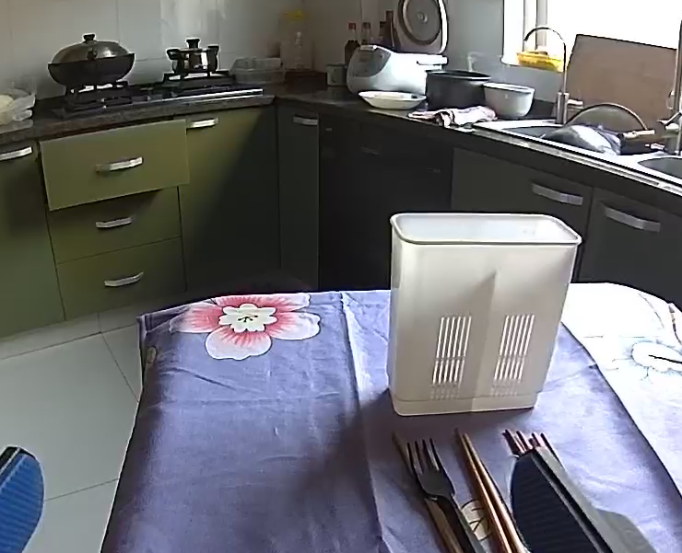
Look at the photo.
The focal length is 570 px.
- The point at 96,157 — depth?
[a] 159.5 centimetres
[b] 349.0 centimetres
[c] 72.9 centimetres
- a
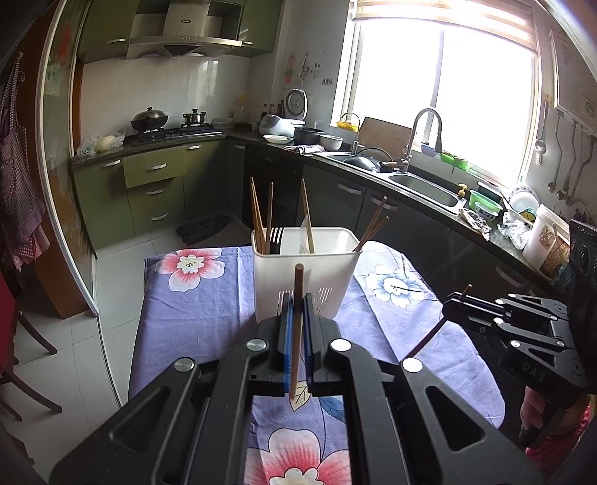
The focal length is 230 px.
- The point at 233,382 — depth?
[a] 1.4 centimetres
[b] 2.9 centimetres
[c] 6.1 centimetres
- c
